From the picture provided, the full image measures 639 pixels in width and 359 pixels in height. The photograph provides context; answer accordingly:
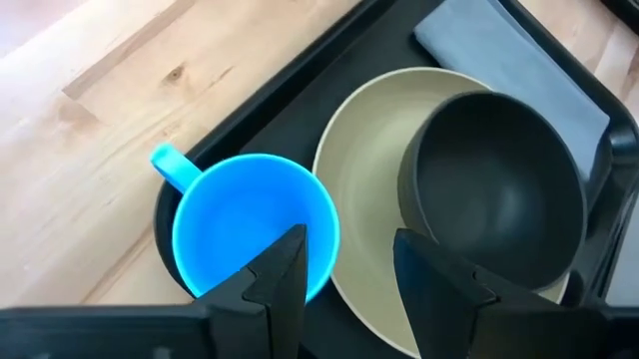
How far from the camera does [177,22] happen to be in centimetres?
29.4

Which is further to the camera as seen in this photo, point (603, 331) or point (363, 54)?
point (363, 54)

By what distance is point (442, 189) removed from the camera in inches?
12.53

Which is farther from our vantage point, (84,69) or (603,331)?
(84,69)

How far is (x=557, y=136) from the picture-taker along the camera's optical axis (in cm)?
27.2

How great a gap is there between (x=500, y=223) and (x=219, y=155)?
269mm

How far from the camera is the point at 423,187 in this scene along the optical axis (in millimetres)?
311

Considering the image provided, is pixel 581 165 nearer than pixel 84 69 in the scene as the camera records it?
No

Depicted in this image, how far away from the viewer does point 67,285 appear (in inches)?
8.96

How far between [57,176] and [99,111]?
0.195 ft

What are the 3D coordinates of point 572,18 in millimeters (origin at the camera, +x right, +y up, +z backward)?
(346, 229, -442)

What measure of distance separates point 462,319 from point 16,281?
0.944ft

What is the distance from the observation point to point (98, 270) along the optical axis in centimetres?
23.5

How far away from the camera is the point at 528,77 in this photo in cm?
37.2

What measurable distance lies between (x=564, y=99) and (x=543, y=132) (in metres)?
0.149

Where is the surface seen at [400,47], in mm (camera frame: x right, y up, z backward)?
(86, 149, -351)

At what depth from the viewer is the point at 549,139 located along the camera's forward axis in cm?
27.8
